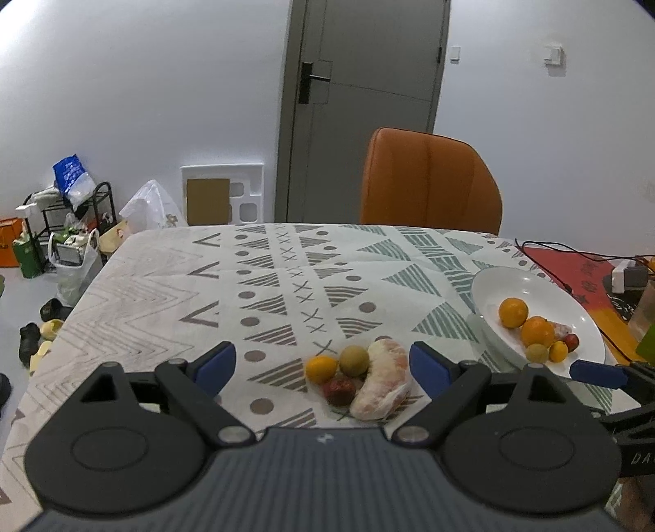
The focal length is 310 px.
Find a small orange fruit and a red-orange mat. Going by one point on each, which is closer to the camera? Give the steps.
Small orange fruit: at (321, 368), depth ~ 23.6 cm
Red-orange mat: at (572, 269), depth ~ 51.0 cm
Depths: 23.6 < 51.0
Closer to the camera: small orange fruit
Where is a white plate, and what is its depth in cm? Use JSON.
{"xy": [503, 282], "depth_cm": 36.2}
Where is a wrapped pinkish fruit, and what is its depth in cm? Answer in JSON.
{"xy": [382, 384], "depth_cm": 23.3}
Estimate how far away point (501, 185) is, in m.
1.125
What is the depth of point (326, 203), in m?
1.740
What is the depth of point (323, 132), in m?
1.518
